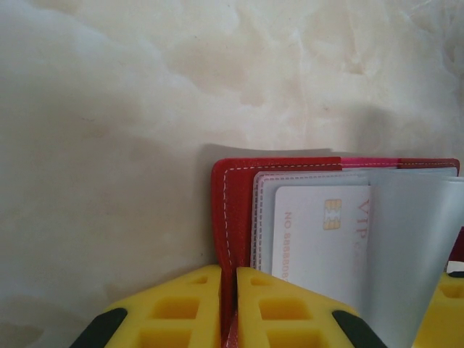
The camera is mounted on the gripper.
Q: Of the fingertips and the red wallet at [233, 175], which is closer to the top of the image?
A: The red wallet at [233, 175].
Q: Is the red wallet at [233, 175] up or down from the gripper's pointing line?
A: Up.
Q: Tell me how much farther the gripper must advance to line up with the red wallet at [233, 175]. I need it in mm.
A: 9mm.
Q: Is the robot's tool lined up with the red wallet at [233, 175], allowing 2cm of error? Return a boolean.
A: False
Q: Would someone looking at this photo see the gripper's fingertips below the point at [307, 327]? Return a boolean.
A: False.
